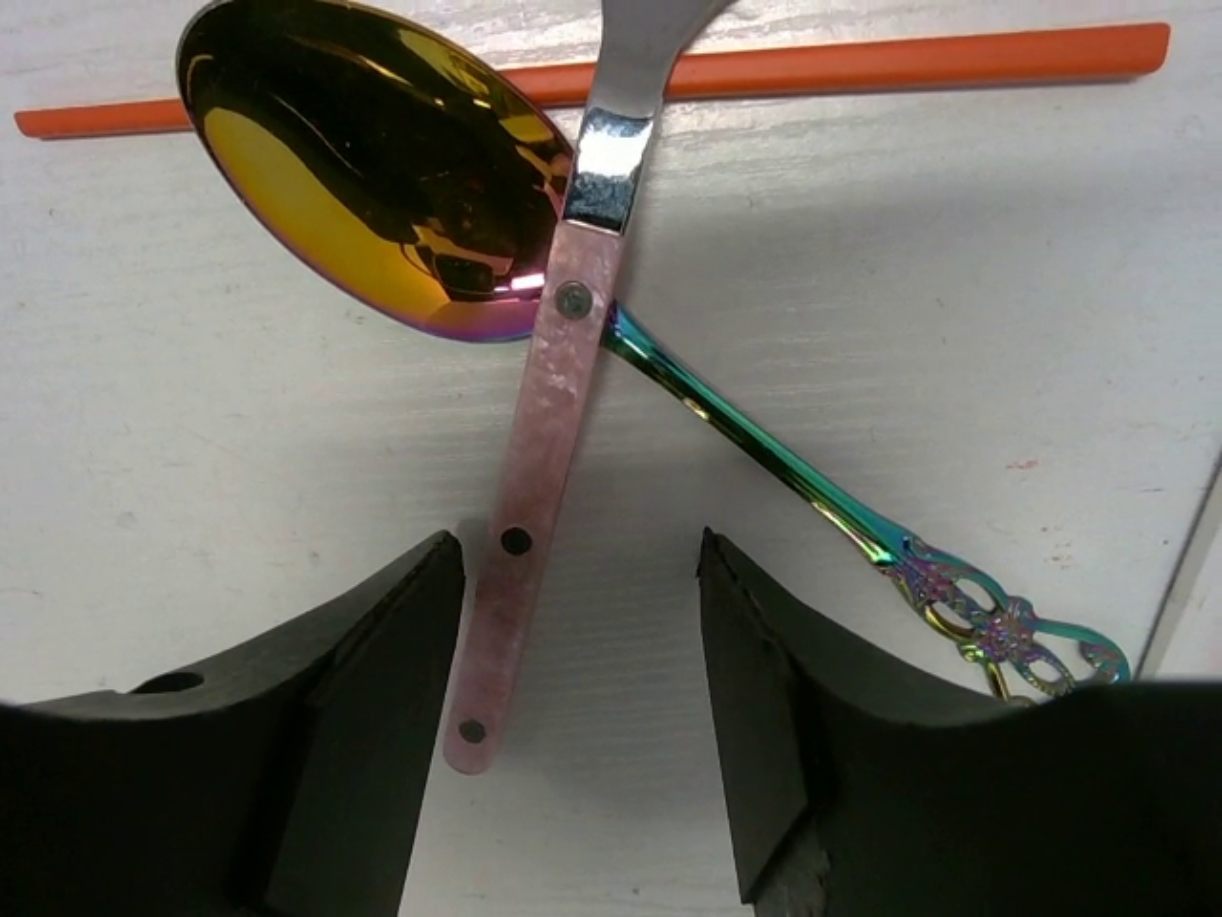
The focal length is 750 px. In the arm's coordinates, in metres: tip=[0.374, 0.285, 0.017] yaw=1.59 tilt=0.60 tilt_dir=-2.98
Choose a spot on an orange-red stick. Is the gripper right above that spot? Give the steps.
Orange-red stick: at (1100, 52)
Where the gripper would land: (581, 548)
Gap right in the picture ≈ 0.082 m
Gap up in the picture ≈ 0.089 m
Picture right, in the arm's axes = (cos(yaw), sin(yaw)) = (cos(1.59), sin(1.59)) = (-0.019, 1.000)
Picture up, in the arm's axes = (-sin(yaw), cos(yaw)) = (-1.000, -0.019)
Move = gap right * picture right + gap up * picture up = 0.082 * (-0.019, 1.000) + 0.089 * (-1.000, -0.019) = (-0.091, 0.080) m
New position = tip + move = (0.374, 0.285) + (-0.091, 0.080) = (0.283, 0.365) m
Length of the move = sqrt((-0.091)^2 + 0.080^2) = 0.121 m
Lined up (within 0.02 m)? 0.121 >= 0.02, so no
